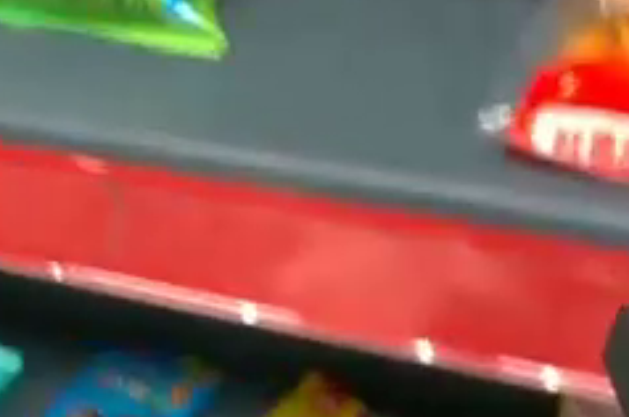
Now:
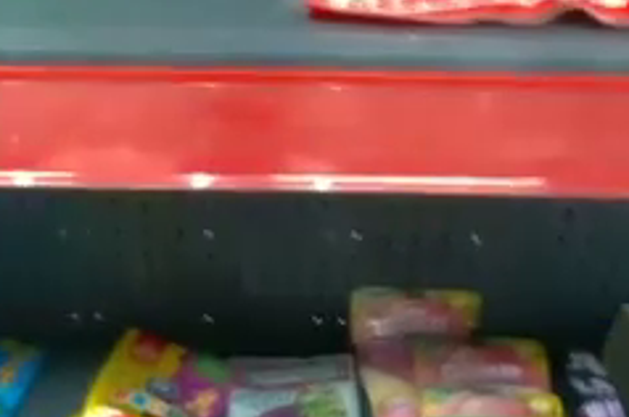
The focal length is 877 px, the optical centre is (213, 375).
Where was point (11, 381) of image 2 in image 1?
[182, 403]
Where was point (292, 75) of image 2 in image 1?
[456, 228]
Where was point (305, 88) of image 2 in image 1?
[469, 247]
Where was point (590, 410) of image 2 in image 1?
out of view
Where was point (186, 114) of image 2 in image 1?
[323, 252]
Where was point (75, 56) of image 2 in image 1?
[213, 166]
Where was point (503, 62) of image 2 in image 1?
out of view
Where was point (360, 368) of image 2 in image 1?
out of view
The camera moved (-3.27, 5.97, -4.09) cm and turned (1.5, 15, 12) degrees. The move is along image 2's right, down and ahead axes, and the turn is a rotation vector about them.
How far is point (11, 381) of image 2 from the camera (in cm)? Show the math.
In image 1: (182, 403)
Lens distortion: small
Without the rotation = (182, 403) rotated by (-1.5, -15, -12) degrees = (-45, 459)
Shift in y = 459 − 381 = 78 px
Pixels from centre = 459 − 375 = 84 px
Depth = (focal length × move down − pixels from centre × move ahead) ÷ shift = (877 × 5.97 − 84 × (-4.09)) ÷ 78 = (5235.69 − (-343.56)) ÷ 78 = 5579.25 ÷ 78 = 71.5 cm
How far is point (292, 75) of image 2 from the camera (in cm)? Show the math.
In image 1: (456, 228)
Lens distortion: small
Without the rotation = (456, 228) rotated by (-1.5, -15, -12) degrees = (190, 234)
Shift in y = 234 − 75 = 159 px
Pixels from centre = 234 − 375 = -141 px
Depth = (focal length × move down − pixels from centre × move ahead) ÷ shift = (877 × 5.97 − (-141) × (-4.09)) ÷ 159 = (5235.69 − 576.69) ÷ 159 = 4659 ÷ 159 = 29.3 cm
